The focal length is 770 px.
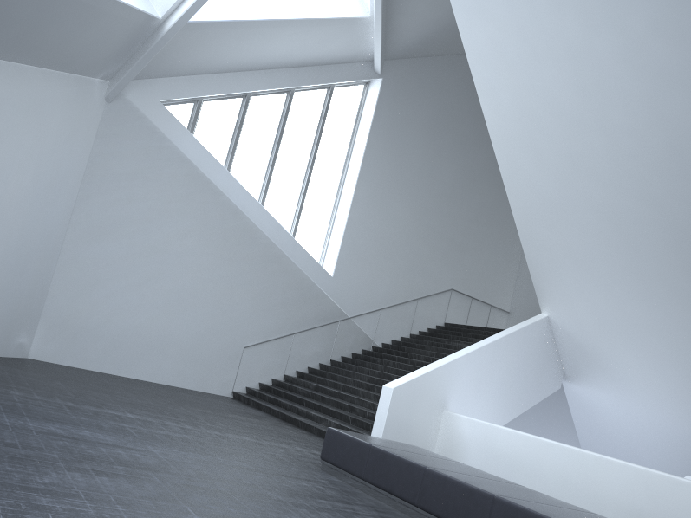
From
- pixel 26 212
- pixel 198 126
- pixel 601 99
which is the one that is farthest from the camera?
pixel 198 126

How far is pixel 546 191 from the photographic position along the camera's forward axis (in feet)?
48.0

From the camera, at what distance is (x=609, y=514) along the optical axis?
35.3ft

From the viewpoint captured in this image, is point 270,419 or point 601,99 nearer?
point 601,99

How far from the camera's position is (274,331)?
1978 centimetres

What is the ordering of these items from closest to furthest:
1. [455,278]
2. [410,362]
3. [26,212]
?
[26,212]
[410,362]
[455,278]

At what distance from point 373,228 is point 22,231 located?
1050cm

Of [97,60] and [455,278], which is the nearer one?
[97,60]

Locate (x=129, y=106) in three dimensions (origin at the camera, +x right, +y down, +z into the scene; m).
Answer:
(-4.68, -3.30, 16.53)

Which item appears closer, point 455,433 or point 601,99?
point 601,99

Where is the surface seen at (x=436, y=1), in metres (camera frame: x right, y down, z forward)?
(2.32, -6.59, 19.65)

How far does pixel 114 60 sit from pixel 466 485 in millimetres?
11307

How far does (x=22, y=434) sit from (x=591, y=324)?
39.9 feet

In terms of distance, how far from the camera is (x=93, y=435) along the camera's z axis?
834cm

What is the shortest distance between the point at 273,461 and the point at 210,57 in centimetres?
1035

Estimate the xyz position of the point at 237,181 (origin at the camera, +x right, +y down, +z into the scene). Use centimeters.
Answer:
(-264, -189, 1863)

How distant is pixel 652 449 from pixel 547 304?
3.92 m

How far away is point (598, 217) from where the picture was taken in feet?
44.8

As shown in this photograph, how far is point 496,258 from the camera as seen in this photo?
26.3 m

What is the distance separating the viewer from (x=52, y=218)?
15.0 m

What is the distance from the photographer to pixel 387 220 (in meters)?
22.4

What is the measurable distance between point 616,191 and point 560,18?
10.1ft

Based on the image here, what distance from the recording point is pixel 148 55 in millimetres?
15176
